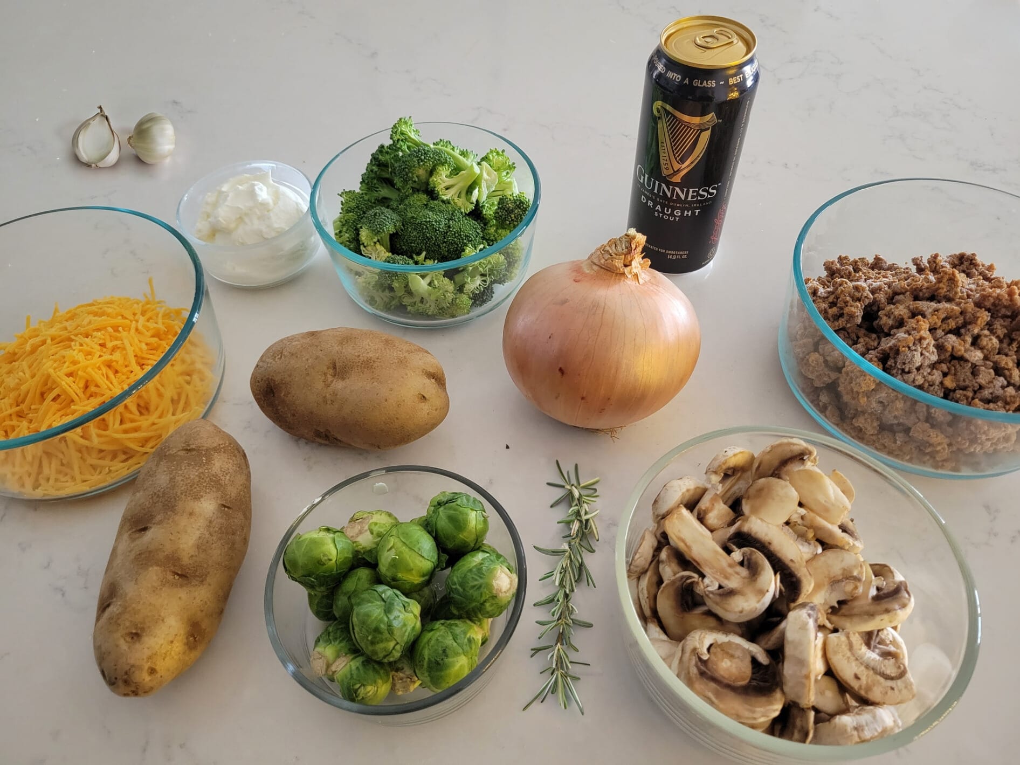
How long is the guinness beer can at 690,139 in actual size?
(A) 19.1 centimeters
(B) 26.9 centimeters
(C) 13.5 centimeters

(C) 13.5 centimeters

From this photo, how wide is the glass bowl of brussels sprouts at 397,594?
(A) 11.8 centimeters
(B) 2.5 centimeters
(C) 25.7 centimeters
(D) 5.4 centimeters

(A) 11.8 centimeters

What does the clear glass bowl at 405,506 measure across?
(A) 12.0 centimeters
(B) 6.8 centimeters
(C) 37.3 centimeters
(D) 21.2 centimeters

(A) 12.0 centimeters

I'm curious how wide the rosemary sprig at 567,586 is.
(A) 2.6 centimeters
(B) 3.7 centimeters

(A) 2.6 centimeters

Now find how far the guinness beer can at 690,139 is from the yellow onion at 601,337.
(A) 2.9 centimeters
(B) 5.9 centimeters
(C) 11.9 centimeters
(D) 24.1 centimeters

(C) 11.9 centimeters

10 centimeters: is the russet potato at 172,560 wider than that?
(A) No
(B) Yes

(A) No

